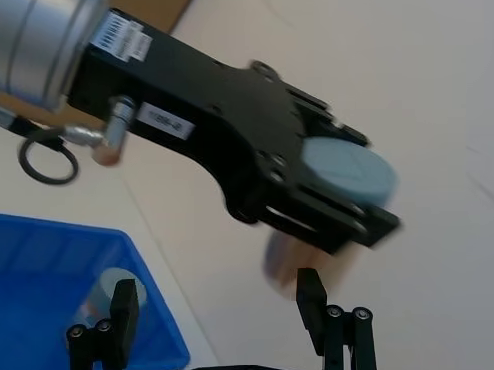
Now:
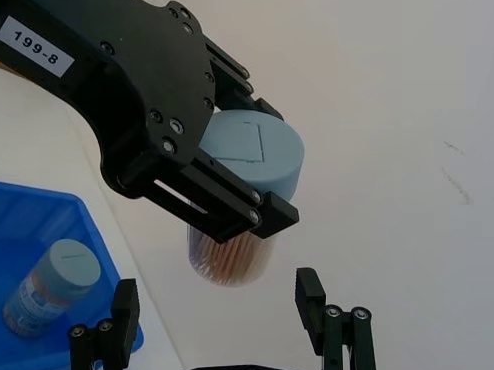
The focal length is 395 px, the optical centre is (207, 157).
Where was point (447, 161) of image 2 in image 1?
[466, 166]
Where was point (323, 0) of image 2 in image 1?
[332, 29]
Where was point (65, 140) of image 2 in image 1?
[111, 182]
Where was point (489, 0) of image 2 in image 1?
[488, 10]
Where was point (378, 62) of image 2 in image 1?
[389, 80]
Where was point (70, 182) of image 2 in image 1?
[117, 220]
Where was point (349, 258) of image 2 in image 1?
[381, 270]
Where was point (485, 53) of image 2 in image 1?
[490, 60]
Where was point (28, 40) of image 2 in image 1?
moved
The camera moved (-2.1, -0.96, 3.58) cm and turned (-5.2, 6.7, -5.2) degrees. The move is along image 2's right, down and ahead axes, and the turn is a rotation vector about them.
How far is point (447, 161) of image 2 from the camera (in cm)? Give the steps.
Same point in image 1: (466, 166)
Lens distortion: small
Corrected for the turn = (466, 166) rotated by (5.2, -6.7, 5.2) degrees = (404, 151)
Disparity in x = 404 − 447 = -43 px
Pixels from centre = 404 − 207 = 197 px
Depth = (focal length × move right − pixels from centre × move ahead) ÷ disparity = (395 × (-2.1) − 197 × 3.58) ÷ (-43) = (-829.5 − 705.26) ÷ (-43) = -1534.76 ÷ (-43) = 35.7 cm
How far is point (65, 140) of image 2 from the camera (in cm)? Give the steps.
Same point in image 1: (111, 182)
Lens distortion: small
Corrected for the turn = (111, 182) rotated by (5.2, -6.7, 5.2) degrees = (60, 135)
Disparity in x = 60 − 65 = -5 px, too small to triangulate
Estimated depth ≈ 64.9 cm
